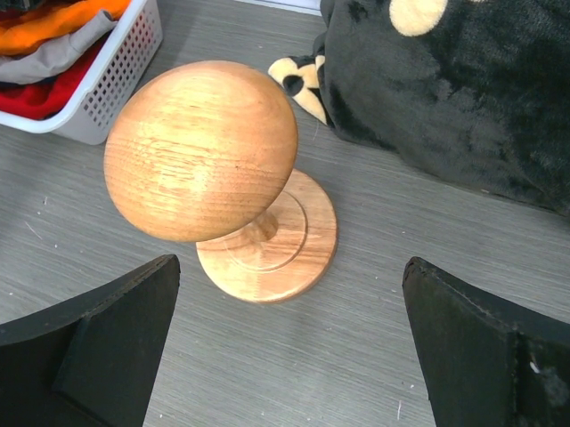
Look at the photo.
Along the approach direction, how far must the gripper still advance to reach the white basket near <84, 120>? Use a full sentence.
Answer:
The fingertips would draw level with the white basket near <84, 120> after a forward move of 28.8 cm.
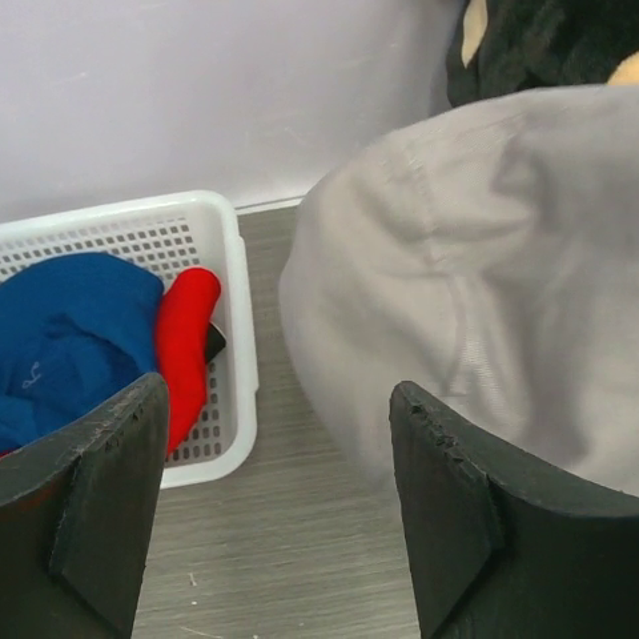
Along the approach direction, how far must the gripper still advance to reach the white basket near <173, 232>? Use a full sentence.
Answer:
The fingertips would draw level with the white basket near <173, 232> after a forward move of 33.7 cm.
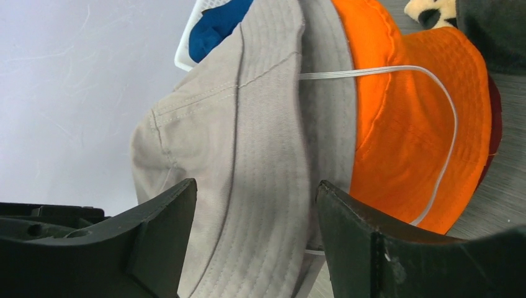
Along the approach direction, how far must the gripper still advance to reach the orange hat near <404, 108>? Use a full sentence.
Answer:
The fingertips would draw level with the orange hat near <404, 108> after a forward move of 4.1 cm.
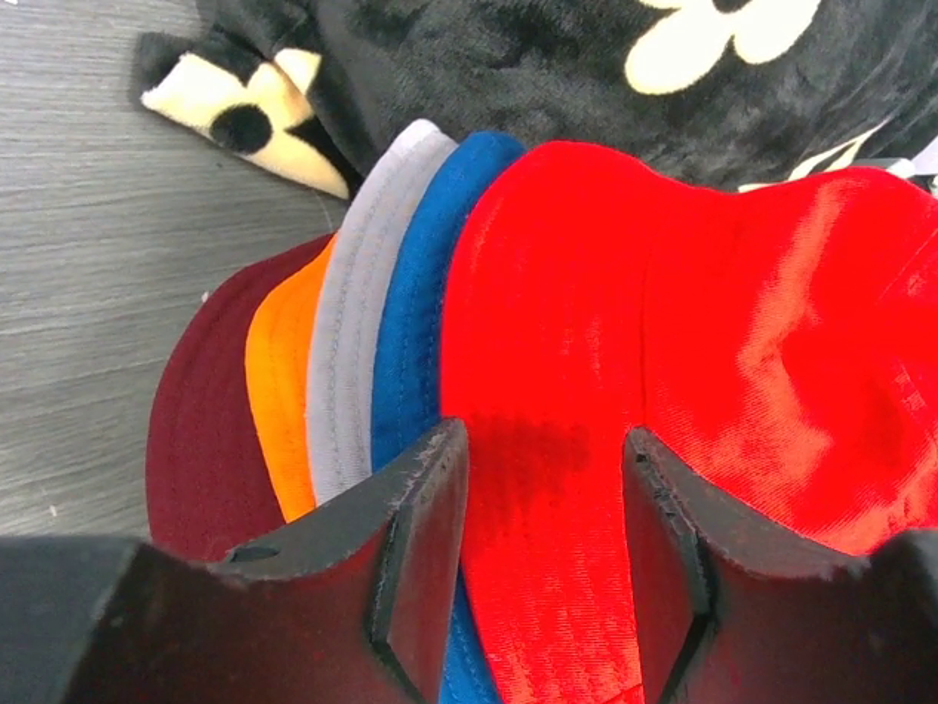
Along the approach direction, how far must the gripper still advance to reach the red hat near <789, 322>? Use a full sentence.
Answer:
The fingertips would draw level with the red hat near <789, 322> after a forward move of 3.7 cm.
